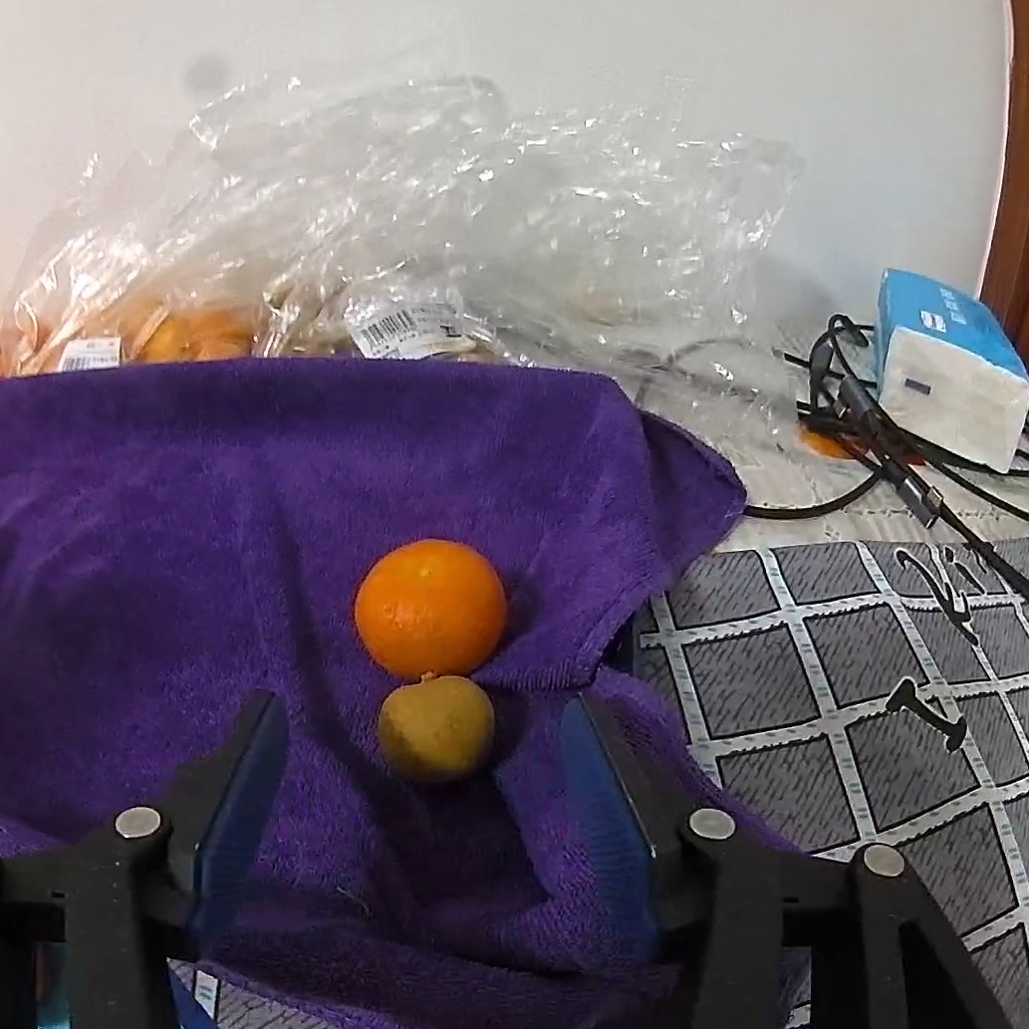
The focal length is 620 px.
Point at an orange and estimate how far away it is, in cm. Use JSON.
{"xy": [431, 605], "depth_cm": 15.4}
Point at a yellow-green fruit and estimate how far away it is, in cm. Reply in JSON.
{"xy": [437, 725], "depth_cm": 13.6}
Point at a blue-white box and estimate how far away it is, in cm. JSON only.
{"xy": [929, 380], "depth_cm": 22.3}
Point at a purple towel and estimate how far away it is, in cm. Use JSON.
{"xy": [182, 528], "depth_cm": 22.1}
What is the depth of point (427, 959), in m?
0.090
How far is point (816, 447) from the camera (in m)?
0.241
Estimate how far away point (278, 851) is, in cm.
13.4
